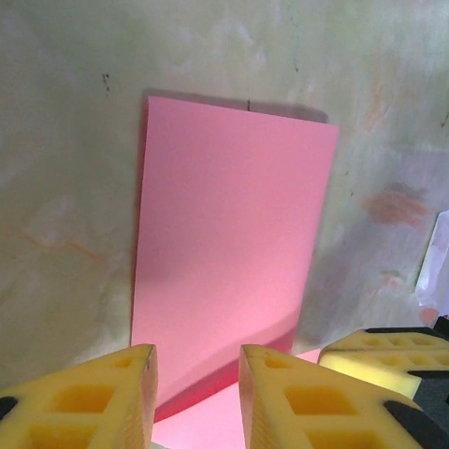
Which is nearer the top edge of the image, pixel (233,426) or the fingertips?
The fingertips
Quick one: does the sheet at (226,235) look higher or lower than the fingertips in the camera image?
Higher
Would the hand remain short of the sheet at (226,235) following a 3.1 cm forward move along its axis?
Yes
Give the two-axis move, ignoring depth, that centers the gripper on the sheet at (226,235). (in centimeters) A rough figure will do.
Right by 1 cm and up by 1 cm
